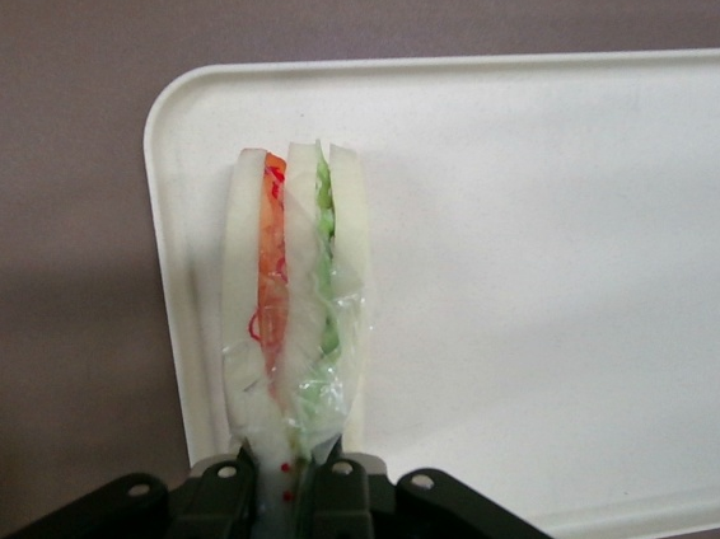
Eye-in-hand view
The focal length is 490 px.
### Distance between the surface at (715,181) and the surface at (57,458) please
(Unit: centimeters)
about 36.7 centimeters

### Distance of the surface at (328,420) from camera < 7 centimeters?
no

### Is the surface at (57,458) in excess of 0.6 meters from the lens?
no

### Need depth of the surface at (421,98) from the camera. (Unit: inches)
about 9.1 inches

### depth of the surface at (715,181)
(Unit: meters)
about 0.261 meters

